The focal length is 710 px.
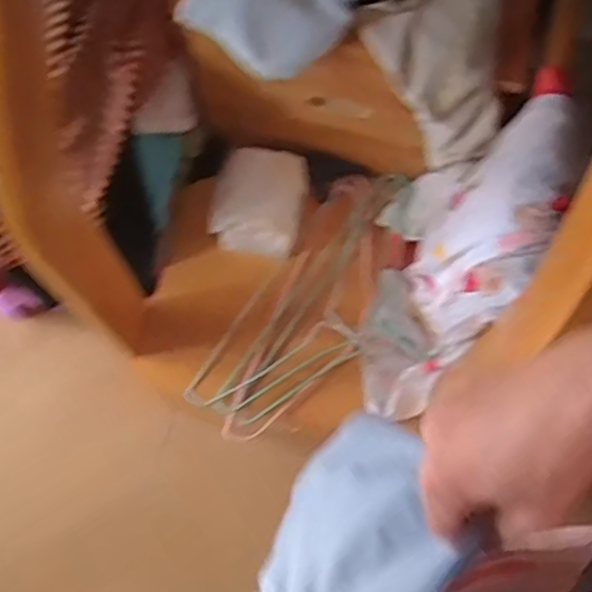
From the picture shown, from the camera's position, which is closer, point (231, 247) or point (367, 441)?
point (367, 441)

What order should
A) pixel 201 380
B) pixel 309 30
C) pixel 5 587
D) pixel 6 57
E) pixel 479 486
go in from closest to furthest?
1. pixel 479 486
2. pixel 6 57
3. pixel 309 30
4. pixel 201 380
5. pixel 5 587

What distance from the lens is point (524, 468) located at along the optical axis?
0.969ft

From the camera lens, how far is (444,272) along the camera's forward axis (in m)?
0.824

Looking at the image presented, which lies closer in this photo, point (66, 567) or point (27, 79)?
point (27, 79)

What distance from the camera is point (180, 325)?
0.973 m

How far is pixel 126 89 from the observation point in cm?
84.7

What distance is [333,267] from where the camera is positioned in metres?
0.986

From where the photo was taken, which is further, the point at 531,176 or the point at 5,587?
the point at 5,587

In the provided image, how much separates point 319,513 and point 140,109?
56.8 cm

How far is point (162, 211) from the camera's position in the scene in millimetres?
955

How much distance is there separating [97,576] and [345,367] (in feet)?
2.133

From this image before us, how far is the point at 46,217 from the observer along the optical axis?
0.593 metres

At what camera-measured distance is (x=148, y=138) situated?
0.931 m

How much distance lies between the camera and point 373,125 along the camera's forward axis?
3.100 ft

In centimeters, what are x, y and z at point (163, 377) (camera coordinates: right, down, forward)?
(-21.8, 13.4, 117.5)

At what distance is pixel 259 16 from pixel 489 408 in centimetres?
59.7

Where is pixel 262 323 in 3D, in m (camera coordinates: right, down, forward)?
(-0.046, 0.038, 0.982)

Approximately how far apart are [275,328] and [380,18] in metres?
0.418

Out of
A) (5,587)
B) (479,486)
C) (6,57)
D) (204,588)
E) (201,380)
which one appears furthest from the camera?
(5,587)

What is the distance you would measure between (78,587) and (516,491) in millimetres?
1143

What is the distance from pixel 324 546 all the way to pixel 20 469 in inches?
38.08

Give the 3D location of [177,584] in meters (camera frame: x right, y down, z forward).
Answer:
(-0.187, 0.455, 1.123)
